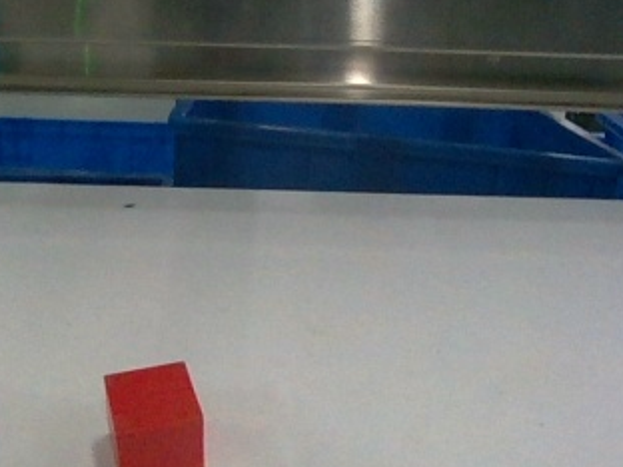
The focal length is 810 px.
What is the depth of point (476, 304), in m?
0.450
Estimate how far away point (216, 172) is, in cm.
82.4
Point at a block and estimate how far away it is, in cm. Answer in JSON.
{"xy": [156, 424], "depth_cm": 31.7}
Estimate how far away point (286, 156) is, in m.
0.813
